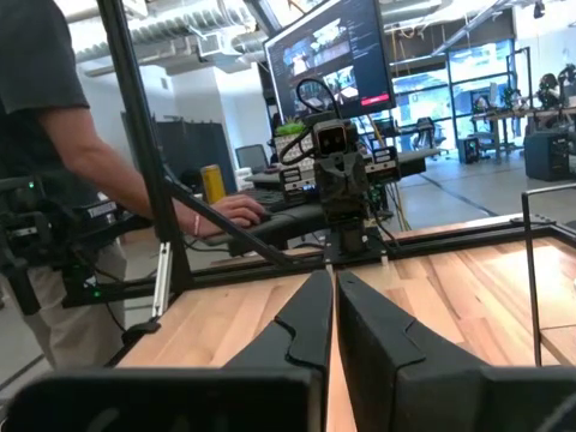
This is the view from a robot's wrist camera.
When the spot at 510,160 and the spot at 53,130 are compared by distance to the camera, the closer is the spot at 53,130.
When the spot at 88,219 and the spot at 287,342 are compared by distance to the camera, the closer is the spot at 287,342.
When the spot at 439,190 and the spot at 46,69 are compared by distance to the camera, the closer is the spot at 46,69.
The spot at 19,67 appears at a camera distance of 686 mm.
The direct distance between the spot at 510,160 and the spot at 19,67 works out to 5354 mm.
Taking depth into account, the spot at 439,190 and the spot at 46,69 are 3968 mm apart.
